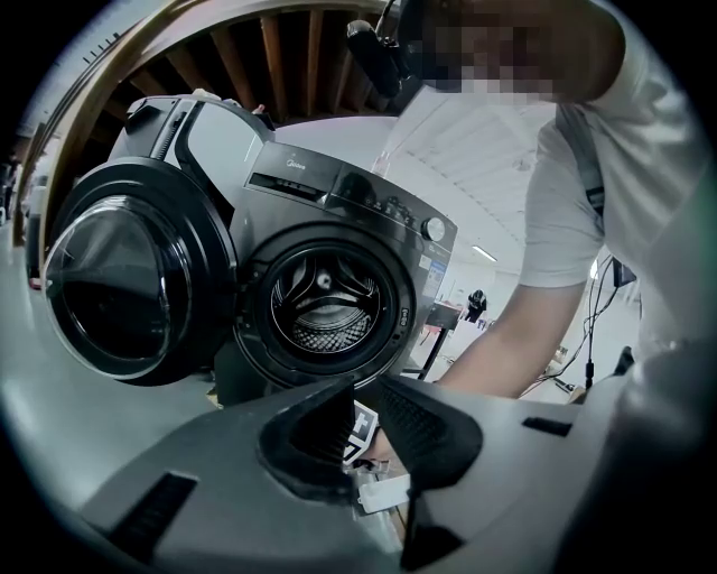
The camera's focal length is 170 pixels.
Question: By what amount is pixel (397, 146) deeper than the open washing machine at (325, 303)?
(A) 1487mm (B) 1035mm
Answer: B

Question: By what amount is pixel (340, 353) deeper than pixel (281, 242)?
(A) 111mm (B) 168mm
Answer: B

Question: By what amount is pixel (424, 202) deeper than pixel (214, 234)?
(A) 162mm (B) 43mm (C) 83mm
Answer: A

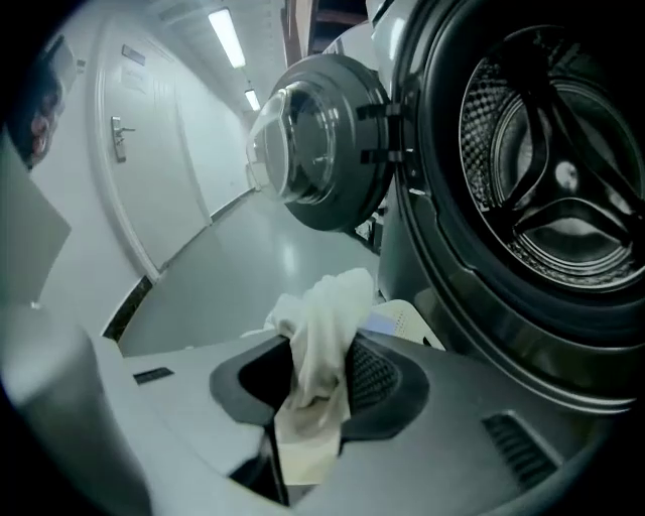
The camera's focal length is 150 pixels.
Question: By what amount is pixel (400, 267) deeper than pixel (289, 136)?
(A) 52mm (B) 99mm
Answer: B

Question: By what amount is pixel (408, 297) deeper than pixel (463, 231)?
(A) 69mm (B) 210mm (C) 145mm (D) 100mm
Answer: C

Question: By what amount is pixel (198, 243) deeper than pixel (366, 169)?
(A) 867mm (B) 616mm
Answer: A

